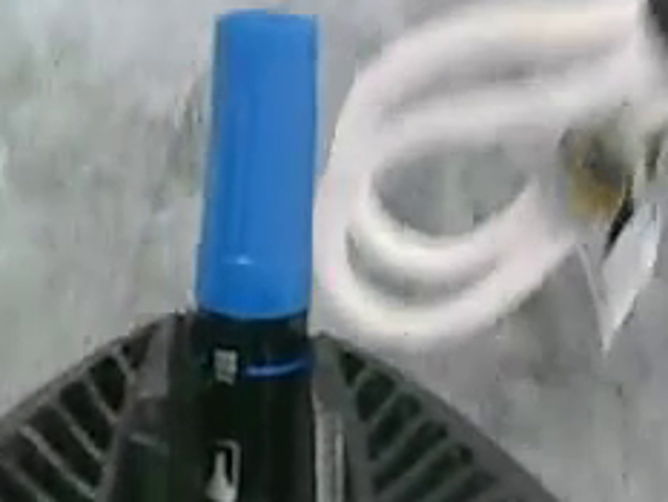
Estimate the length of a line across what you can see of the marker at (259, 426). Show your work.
Physical size ~ 1.0 cm
Opposite edges: (201, 425), (307, 428)
Size in the image = sqrt((307 - 201)**2 + (428 - 425)**2) = 106 px
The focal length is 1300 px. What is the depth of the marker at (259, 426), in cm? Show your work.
Depth = focal length * physical size / size in the image = 1300 * 1.0 / 106 = 12.3 cm
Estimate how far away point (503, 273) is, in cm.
25.4
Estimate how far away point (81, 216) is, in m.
0.246
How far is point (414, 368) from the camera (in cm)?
24.6
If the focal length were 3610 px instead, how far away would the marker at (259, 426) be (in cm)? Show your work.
Depth = focal length * physical size / size in the image = 3610 * 1.0 / 106 = 34.1 cm
